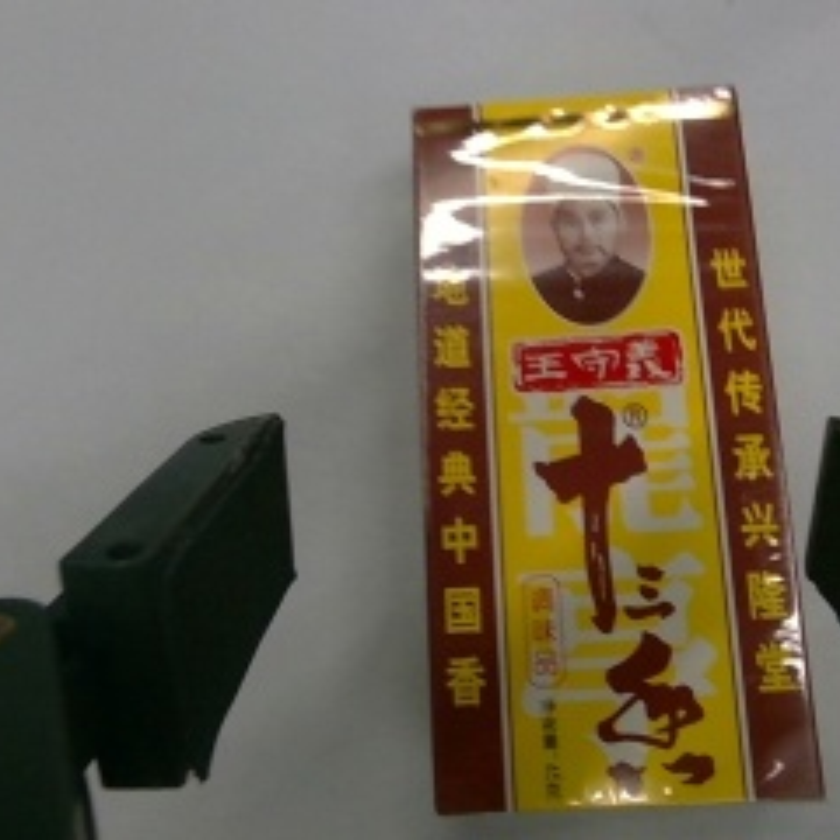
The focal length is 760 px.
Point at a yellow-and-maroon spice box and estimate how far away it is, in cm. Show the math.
Pixel: (621, 670)
Edge pixels: (423, 461), (780, 441)
Span in pixels = sqrt((780 - 423)^2 + (461 - 441)^2) = 358 px
Actual span: about 5.5 cm
Depth = focal length * actual span / span in pixels = 760 * 5.5 / 358 = 11.7 cm
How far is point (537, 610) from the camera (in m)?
0.113
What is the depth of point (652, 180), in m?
0.125
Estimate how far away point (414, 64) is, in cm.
17.1
